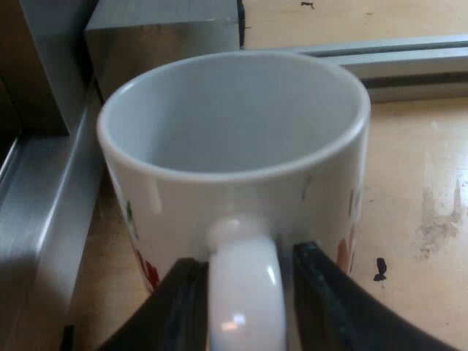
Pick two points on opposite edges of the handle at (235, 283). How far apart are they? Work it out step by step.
Real span ≈ 1.5 cm
Edge pixels: (208, 283), (281, 283)
Span in pixels = 281 - 208 = 73 px
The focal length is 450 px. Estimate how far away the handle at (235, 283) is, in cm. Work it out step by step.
Depth = focal length * real span / span in pixels = 450 * 1.5 / 73 = 9.2 cm
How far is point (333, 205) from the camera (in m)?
0.125
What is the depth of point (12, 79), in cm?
19.3
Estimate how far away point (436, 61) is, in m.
0.282
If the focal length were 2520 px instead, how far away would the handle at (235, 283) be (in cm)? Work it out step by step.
Depth = focal length * real span / span in pixels = 2520 * 1.5 / 73 = 51.8 cm
